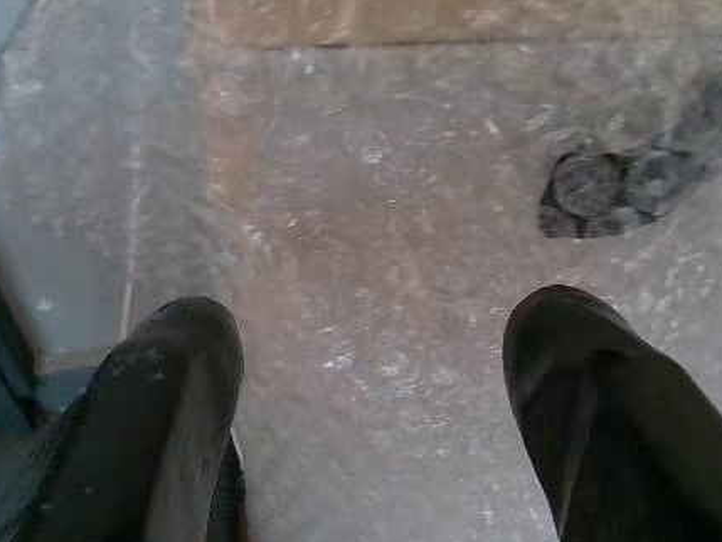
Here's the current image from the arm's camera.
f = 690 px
### Estimate the camera's range to the point at (31, 401).
Options: 872 mm | 1225 mm | 443 mm | 622 mm
872 mm

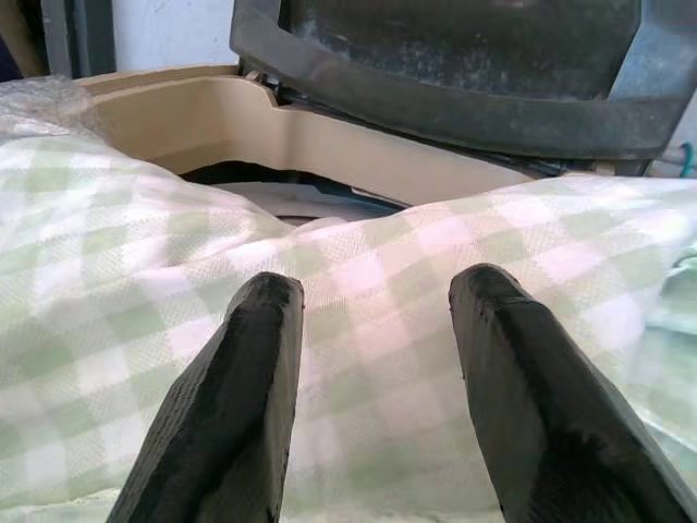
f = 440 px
### Estimate the camera's range to the point at (74, 47).
Options: 724 mm | 378 mm
724 mm

